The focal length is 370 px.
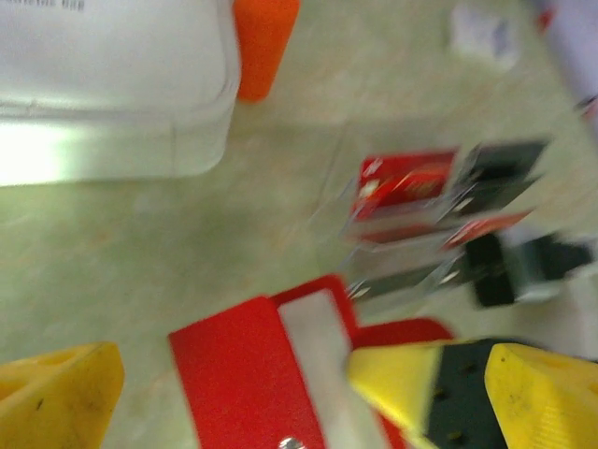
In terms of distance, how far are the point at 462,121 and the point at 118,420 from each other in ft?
1.579

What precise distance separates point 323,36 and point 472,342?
1.297ft

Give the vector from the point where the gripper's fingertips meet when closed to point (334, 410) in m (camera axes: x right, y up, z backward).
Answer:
(0.015, -0.053, -0.068)

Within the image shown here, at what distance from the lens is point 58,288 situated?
274 mm

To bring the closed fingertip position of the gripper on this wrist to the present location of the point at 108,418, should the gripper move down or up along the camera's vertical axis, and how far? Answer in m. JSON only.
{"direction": "down", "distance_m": 0.018}

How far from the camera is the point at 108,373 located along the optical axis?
0.088 meters

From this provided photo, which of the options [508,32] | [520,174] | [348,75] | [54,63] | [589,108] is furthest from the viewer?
[589,108]

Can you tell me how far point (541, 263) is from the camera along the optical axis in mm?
182

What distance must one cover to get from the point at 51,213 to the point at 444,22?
0.541 metres

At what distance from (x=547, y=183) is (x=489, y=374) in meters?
0.483

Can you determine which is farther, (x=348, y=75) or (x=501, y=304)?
(x=348, y=75)

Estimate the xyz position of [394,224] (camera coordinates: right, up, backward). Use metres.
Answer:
(0.080, 0.000, -0.305)

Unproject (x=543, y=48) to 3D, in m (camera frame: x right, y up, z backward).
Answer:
(0.388, 0.279, -0.577)

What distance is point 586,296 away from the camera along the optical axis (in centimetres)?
17.9

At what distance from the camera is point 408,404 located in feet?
0.485

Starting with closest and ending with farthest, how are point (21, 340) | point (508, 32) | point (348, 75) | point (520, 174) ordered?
1. point (21, 340)
2. point (520, 174)
3. point (348, 75)
4. point (508, 32)

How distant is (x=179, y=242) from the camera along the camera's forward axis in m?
0.312

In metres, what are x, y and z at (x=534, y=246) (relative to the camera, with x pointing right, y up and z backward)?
(0.120, -0.011, -0.185)

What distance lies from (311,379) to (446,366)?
58mm

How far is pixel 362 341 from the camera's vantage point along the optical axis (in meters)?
0.175

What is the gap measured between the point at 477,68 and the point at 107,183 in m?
0.493

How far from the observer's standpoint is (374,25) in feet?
1.547

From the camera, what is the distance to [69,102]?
230 millimetres

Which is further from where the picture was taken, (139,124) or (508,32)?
(508,32)

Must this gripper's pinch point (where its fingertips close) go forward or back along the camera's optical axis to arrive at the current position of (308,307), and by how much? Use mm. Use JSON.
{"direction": "forward", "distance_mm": 80}

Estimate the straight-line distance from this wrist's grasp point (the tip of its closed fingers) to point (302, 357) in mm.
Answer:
78

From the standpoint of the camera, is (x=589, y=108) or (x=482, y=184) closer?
(x=482, y=184)
